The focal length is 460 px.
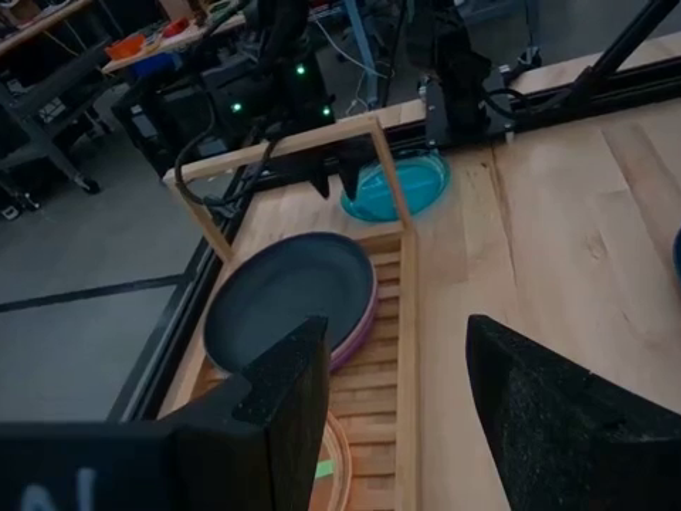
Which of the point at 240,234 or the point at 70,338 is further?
the point at 70,338

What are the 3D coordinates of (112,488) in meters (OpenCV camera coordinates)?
(-0.018, 0.018, 0.036)

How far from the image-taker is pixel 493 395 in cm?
8.9

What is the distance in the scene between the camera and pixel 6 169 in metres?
3.728

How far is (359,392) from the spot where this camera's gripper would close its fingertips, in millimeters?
334

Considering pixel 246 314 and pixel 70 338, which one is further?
pixel 70 338

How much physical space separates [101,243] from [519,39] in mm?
2858

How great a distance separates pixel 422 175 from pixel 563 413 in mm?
603

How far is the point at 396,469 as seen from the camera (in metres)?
0.351

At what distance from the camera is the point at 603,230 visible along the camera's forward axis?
0.465 meters

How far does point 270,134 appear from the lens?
0.517m

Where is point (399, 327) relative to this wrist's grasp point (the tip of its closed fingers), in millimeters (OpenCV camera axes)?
(44, 52, 352)

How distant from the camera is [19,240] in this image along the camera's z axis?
11.552 ft

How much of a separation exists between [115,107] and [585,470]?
3.619 m

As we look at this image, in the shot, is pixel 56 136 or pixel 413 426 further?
pixel 56 136

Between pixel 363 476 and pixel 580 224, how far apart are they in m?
0.340

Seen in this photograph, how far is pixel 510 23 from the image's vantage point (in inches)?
110.86

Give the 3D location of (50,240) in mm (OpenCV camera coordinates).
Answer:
(-2037, -105, 3324)

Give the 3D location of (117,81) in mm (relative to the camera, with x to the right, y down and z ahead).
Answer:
(-1701, -1328, 3595)

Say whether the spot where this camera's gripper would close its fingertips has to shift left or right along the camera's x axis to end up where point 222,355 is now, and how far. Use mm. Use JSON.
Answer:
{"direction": "left", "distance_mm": 138}

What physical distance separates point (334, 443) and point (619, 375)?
0.791 feet

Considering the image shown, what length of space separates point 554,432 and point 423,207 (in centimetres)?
54.3

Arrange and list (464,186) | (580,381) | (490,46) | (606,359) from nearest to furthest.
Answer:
1. (580,381)
2. (606,359)
3. (464,186)
4. (490,46)

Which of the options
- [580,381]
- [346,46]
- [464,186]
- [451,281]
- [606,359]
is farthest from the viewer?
[346,46]

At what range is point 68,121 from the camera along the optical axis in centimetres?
369.5

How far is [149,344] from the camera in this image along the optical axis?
6.909 feet

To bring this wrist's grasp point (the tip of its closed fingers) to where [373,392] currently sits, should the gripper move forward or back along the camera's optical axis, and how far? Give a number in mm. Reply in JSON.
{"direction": "forward", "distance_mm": 310}
